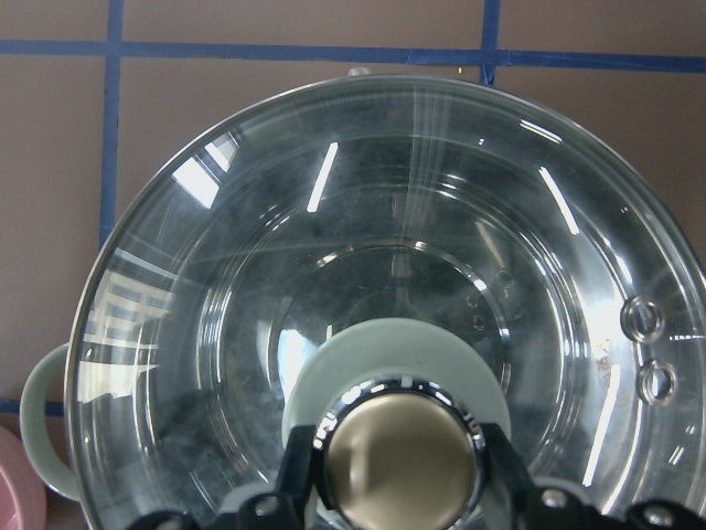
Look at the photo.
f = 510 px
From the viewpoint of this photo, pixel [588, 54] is 12 inches away.
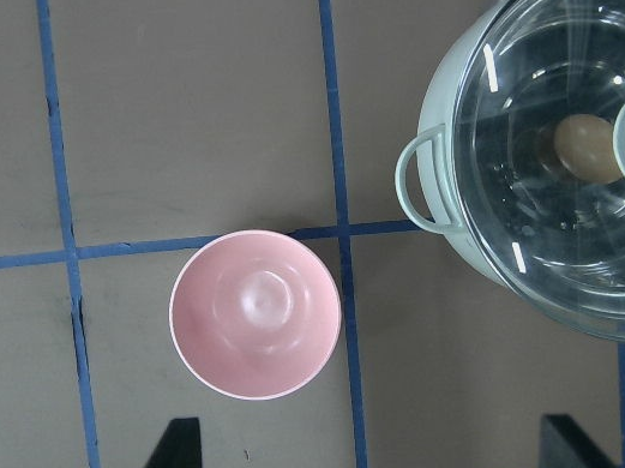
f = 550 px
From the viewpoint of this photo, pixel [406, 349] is 19 inches away.
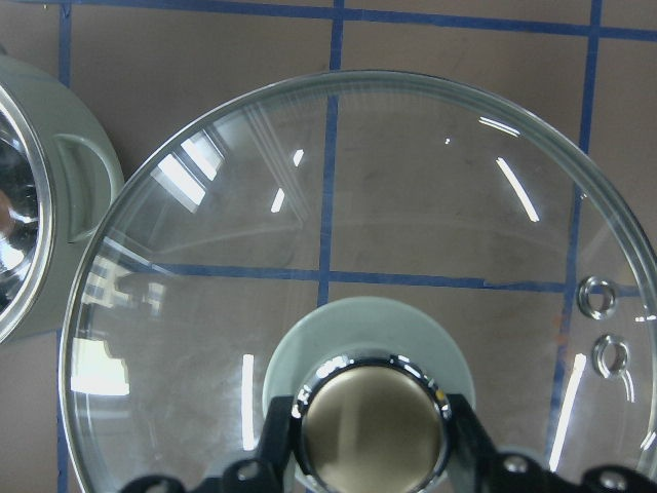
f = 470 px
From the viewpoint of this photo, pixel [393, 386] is 5 inches away.
